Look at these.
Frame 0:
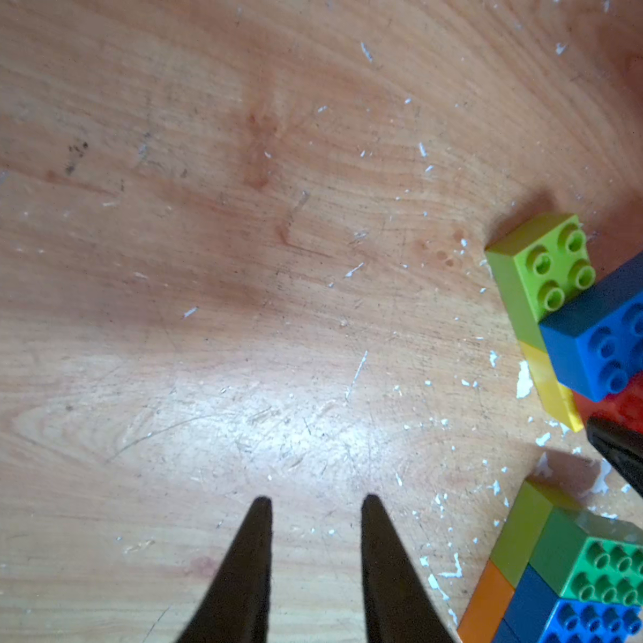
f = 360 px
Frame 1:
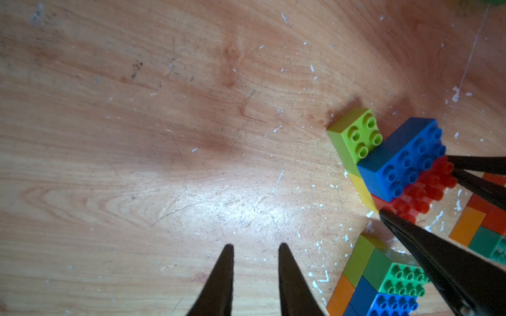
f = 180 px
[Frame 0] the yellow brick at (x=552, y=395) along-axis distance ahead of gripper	0.079m
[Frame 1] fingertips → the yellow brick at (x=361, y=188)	0.129m
